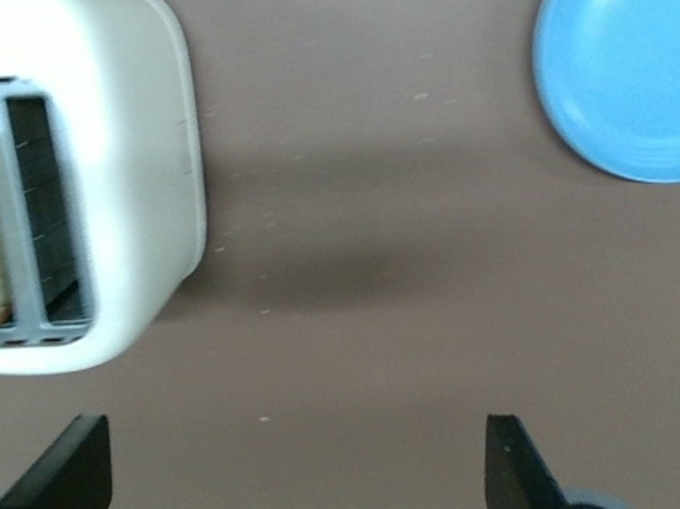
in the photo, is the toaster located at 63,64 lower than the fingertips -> no
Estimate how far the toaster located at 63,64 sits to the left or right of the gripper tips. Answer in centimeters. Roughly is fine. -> 13 cm left
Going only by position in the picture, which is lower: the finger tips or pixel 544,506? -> pixel 544,506
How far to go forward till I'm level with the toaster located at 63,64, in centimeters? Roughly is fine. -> about 16 cm
